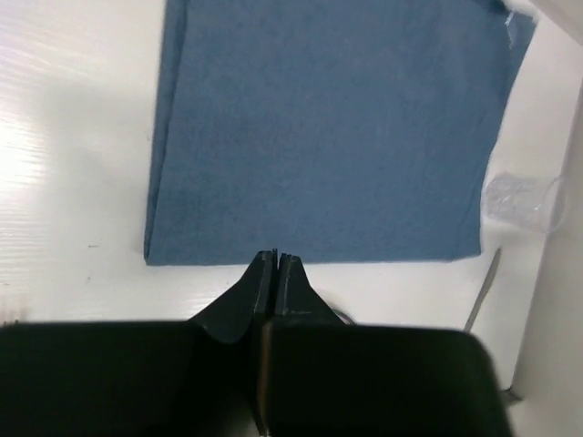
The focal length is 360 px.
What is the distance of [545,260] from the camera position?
772 millimetres

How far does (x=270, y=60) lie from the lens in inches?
12.52

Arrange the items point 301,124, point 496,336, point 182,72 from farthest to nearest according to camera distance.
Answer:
point 496,336 → point 301,124 → point 182,72

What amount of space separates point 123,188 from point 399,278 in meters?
0.361

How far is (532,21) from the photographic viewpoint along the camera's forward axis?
541mm

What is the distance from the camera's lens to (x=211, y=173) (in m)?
0.309

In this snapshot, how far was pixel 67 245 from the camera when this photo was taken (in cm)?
26.6

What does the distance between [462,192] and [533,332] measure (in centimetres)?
48.7

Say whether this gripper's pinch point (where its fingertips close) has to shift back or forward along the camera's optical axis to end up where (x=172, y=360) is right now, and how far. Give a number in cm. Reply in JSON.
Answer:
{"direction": "back", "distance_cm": 11.2}

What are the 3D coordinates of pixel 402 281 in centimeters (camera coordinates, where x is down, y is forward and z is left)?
(8.2, 49.1, -15.2)

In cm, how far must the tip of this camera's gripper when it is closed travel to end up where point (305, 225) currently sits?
22.5

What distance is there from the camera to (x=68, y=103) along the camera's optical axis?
0.818 feet

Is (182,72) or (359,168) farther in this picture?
(359,168)

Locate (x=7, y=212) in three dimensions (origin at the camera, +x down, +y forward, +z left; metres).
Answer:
(-0.006, 0.243, 0.195)

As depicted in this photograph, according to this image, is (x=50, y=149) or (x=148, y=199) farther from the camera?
(x=148, y=199)

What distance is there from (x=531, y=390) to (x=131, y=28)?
3.227ft

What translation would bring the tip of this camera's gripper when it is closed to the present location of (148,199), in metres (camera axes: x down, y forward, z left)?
(-0.034, 0.138, 0.109)

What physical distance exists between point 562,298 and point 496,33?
56.9 centimetres

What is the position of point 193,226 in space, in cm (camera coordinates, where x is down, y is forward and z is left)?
(0.4, 30.8, 8.4)

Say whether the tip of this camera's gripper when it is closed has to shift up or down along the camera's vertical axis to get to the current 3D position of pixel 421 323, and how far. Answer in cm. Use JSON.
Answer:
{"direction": "down", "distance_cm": 13.6}

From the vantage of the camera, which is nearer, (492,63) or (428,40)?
(428,40)

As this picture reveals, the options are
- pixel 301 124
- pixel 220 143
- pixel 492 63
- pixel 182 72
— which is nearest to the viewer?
pixel 182 72

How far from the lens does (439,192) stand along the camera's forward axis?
488 millimetres

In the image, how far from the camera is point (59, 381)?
0.031 m

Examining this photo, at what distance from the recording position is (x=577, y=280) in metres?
0.726

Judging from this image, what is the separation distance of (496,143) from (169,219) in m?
0.507

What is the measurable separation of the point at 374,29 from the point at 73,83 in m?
0.292
